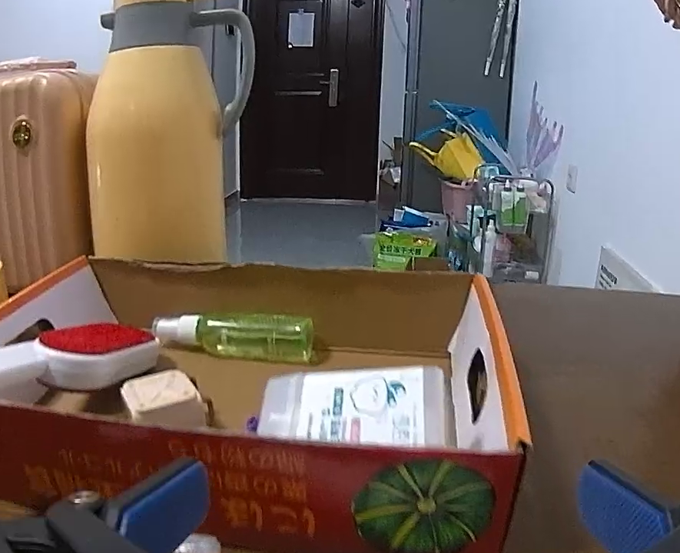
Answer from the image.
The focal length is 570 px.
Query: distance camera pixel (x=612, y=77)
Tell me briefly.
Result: The depth is 1.4 metres.
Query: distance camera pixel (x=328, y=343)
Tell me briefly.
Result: The depth is 0.5 metres.
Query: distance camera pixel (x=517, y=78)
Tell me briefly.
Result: The depth is 2.7 metres.
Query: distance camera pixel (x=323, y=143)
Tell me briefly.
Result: The depth is 4.7 metres.
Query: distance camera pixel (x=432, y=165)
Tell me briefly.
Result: The depth is 3.0 metres.
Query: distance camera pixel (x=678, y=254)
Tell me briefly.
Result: The depth is 1.0 metres.
